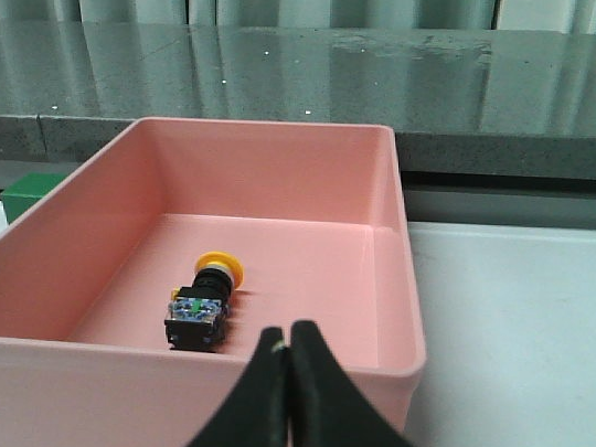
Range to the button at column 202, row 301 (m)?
The button at column 202, row 301 appears at a camera distance of 0.374 meters.

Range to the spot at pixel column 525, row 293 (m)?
From the viewpoint of this photo, the spot at pixel column 525, row 293 is 0.452 meters away.

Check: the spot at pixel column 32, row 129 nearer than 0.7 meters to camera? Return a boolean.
true

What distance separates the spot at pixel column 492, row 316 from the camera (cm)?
In camera coordinates, the spot at pixel column 492, row 316 has a depth of 42.3 centimeters.

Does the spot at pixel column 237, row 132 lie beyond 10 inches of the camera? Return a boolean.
true

